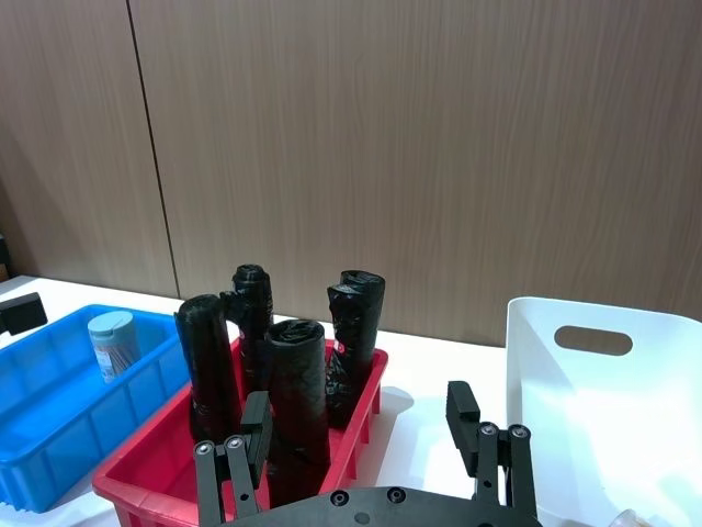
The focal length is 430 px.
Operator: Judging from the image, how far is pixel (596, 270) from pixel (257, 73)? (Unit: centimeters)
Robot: 51.1 cm
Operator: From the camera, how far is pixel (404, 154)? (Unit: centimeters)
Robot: 56.0 cm
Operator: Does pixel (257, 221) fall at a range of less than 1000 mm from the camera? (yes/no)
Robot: yes
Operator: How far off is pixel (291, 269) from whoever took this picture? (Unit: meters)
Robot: 0.675 m
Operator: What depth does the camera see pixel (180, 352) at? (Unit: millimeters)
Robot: 518 mm
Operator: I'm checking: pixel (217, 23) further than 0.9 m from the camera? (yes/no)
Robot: no
